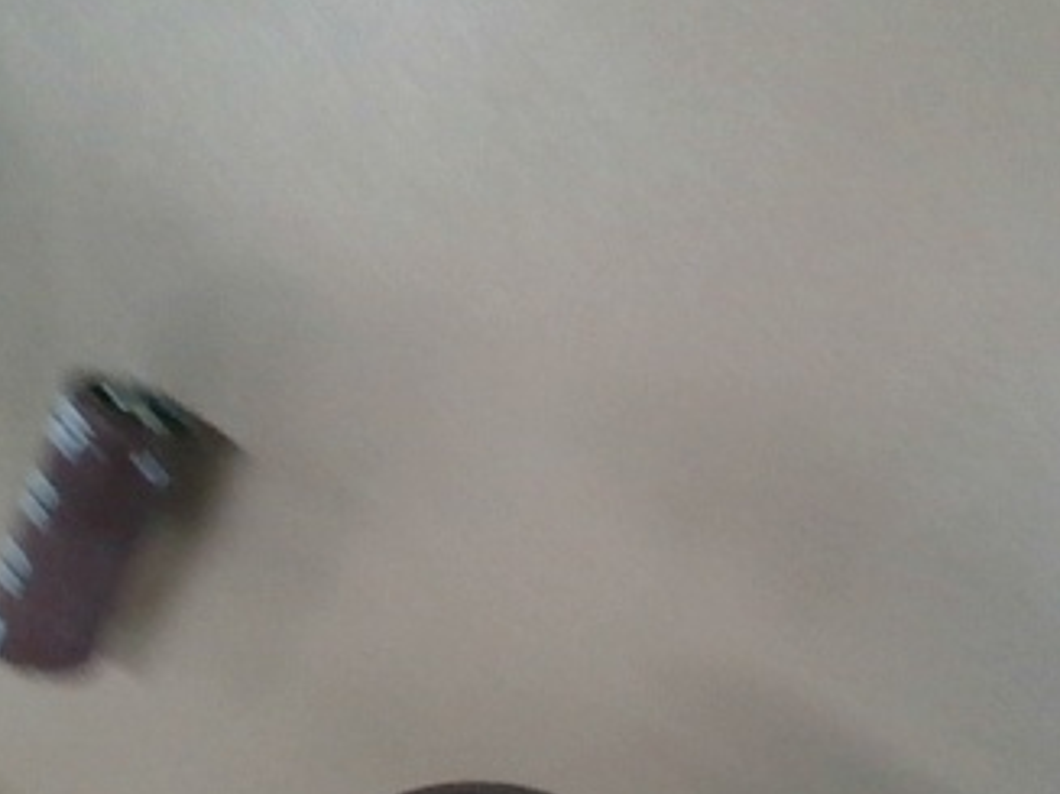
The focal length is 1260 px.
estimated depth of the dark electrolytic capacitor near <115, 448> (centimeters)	26
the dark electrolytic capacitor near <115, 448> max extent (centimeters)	6
